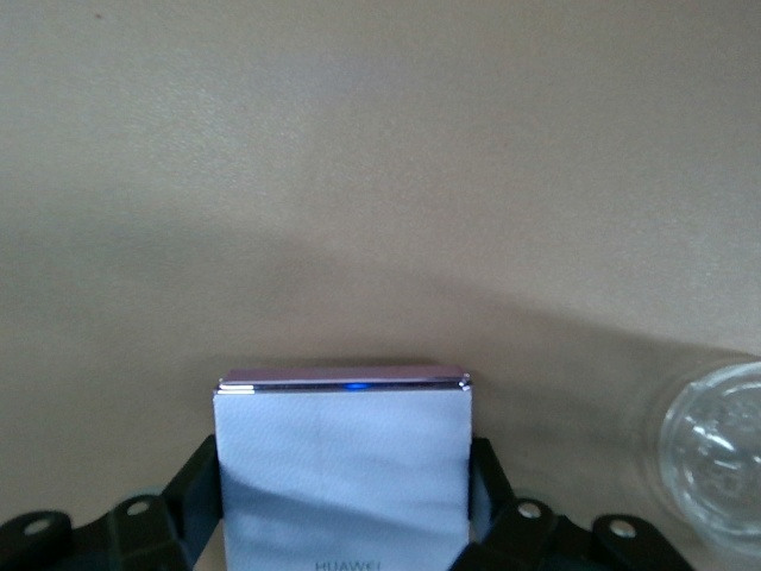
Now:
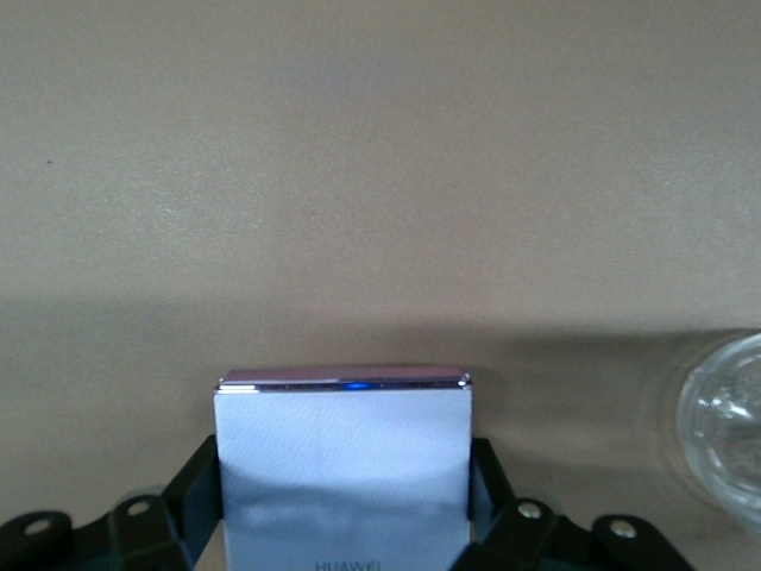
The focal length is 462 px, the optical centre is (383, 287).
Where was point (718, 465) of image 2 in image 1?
[690, 481]
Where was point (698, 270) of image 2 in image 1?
[719, 287]
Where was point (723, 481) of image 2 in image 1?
[691, 497]
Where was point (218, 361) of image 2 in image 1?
[221, 269]
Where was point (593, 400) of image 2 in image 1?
[586, 391]
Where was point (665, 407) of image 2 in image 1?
[653, 414]
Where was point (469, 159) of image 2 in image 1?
[521, 125]
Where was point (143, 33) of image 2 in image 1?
out of view
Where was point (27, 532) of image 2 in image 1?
on the gripper
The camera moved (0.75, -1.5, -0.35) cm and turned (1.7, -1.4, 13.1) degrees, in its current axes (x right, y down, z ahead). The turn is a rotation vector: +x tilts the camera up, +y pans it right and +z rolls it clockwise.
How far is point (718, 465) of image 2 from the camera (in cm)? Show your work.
Same point in image 1: (690, 481)
Lens distortion: small
Corrected for the turn = (690, 481) rotated by (-1.7, 1.4, -13.1) degrees = (749, 422)
Disparity in y = 422 - 465 = -43 px
Pixels from centre = 422 - 287 = 135 px
Depth = (focal length × move down - pixels from centre × move ahead) / disparity = (462 × (-1.5) - 135 × (-0.35)) / (-43) = (-693 - (-47.25)) / (-43) = -645.75 / (-43) = 15.0 cm
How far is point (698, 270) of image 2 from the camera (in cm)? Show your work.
Same point in image 1: (719, 287)
Lens distortion: small
Corrected for the turn = (719, 287) rotated by (-1.7, 1.4, -13.1) degrees = (728, 222)
Disparity in y = 222 - 270 = -48 px
Pixels from centre = 222 - 287 = -65 px
Depth = (focal length × move down - pixels from centre × move ahead) / disparity = (462 × (-1.5) - (-65) × (-0.35)) / (-48) = (-693 - 22.75) / (-48) = -715.75 / (-48) = 14.9 cm
